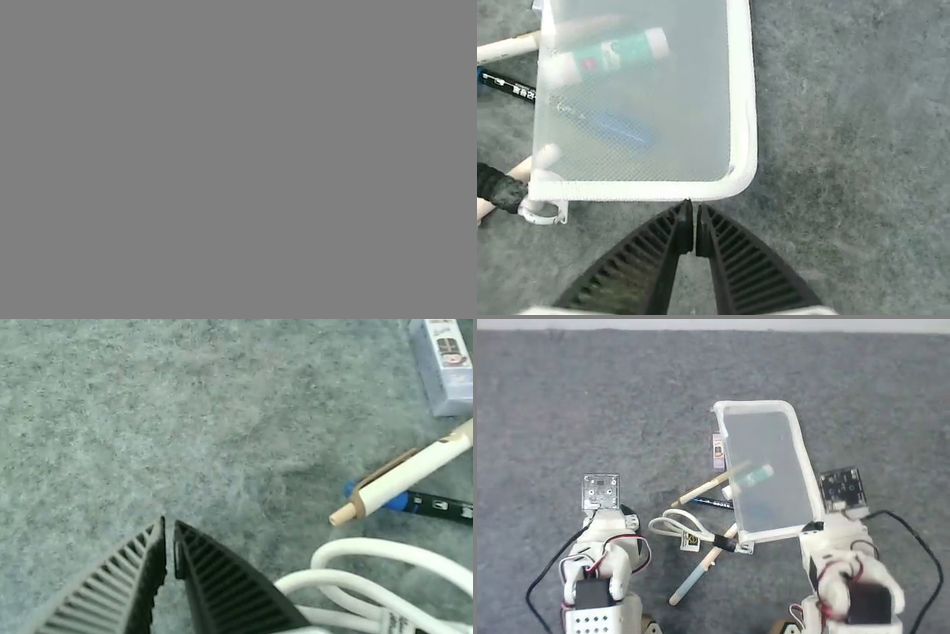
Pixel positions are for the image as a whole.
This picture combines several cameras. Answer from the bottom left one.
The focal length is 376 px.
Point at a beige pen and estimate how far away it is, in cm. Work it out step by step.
Location: (411, 469)
Edges: (394, 459), (411, 485)
Size in pixels = sqrt((411 - 394)^2 + (485 - 459)^2) = 31 px
Real size ≈ 1.3 cm
Depth = focal length * real size / size in pixels = 376 * 1.3 / 31 = 15.8 cm
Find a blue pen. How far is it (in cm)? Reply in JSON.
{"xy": [428, 503], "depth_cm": 16.4}
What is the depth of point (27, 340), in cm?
22.4
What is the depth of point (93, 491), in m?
0.186
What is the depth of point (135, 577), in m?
0.104
